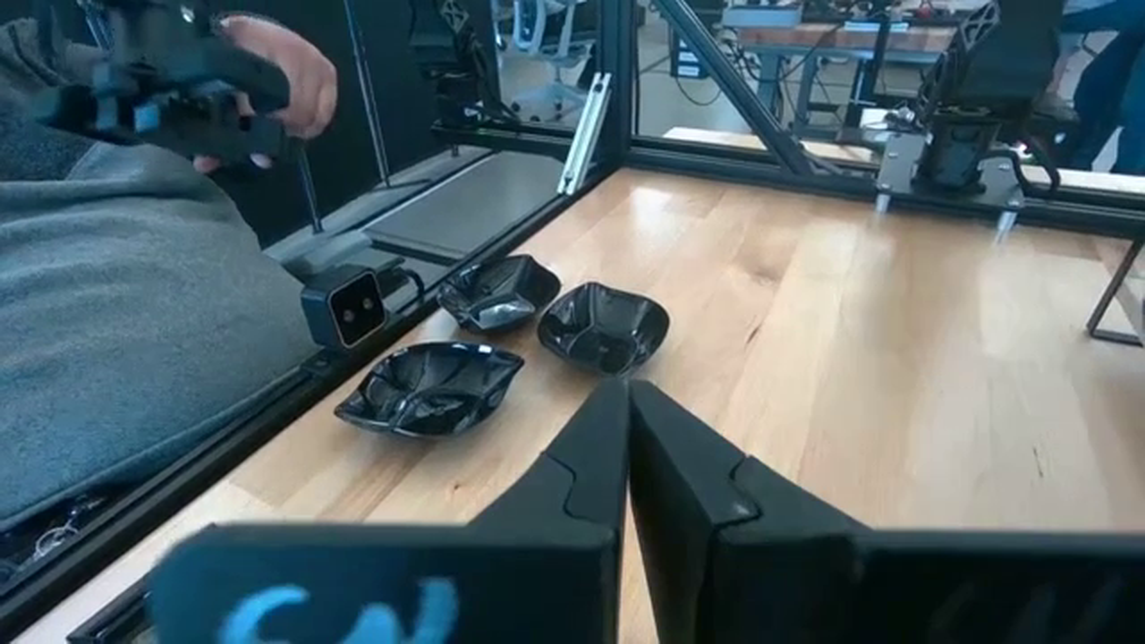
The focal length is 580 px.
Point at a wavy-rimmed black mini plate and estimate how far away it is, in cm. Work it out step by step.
Pixel: (435, 387)
Endpoints: (356, 389), (507, 389)
Span in the image = 507 - 356 = 151 px
Real span ≈ 8.8 cm
Depth = focal length · real span / span in the image = 580 · 8.8 / 151 = 33.8 cm
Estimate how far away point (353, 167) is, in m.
2.65
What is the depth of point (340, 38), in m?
2.39
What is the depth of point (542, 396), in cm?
37.2
